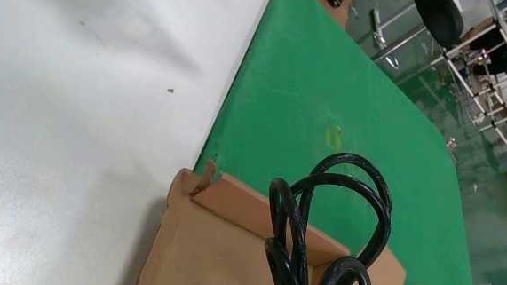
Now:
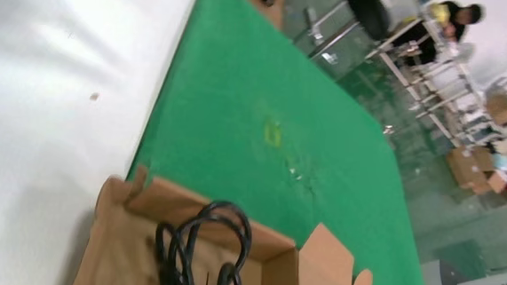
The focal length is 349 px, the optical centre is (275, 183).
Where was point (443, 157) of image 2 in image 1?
[506, 175]
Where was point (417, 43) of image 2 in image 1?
[487, 52]
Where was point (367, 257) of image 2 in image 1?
[419, 273]
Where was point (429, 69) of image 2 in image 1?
[500, 80]
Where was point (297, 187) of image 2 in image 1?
[354, 194]
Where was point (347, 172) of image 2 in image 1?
[405, 183]
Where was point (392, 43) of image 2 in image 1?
[461, 50]
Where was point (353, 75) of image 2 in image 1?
[415, 82]
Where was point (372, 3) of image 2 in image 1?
[444, 8]
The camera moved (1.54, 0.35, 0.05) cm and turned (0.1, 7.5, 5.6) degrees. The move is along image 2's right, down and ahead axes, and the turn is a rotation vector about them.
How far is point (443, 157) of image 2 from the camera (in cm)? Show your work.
Match in image 1: (506, 175)
Lens distortion: small
Without the rotation = (506, 175) rotated by (-0.1, -7.5, -5.6) degrees = (444, 157)
Disparity in x = 444 - 443 = 1 px, too small to triangulate
Depth ~ 458.6 cm
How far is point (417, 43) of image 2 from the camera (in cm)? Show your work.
Match in image 1: (487, 52)
Lens distortion: small
Without the rotation = (487, 52) rotated by (-0.1, -7.5, -5.6) degrees = (416, 44)
Disparity in x = 416 - 417 = -1 px, too small to triangulate
Depth ~ 390.8 cm
